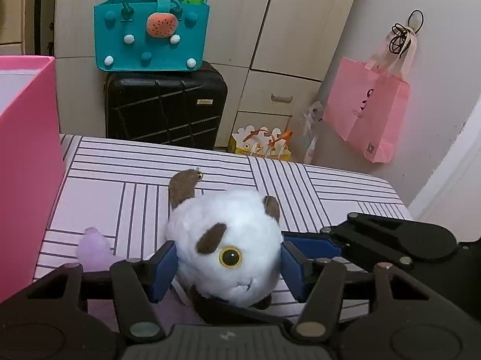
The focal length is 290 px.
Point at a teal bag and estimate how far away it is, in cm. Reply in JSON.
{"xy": [143, 28], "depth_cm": 61.8}
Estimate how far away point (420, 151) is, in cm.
65.4
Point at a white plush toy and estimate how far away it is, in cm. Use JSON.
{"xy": [227, 239], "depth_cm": 14.0}
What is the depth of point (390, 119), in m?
0.690
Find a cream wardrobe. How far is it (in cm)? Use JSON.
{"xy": [280, 5], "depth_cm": 82.4}
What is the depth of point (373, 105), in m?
0.747
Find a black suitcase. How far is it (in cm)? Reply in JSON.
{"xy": [177, 109], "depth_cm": 77.0}
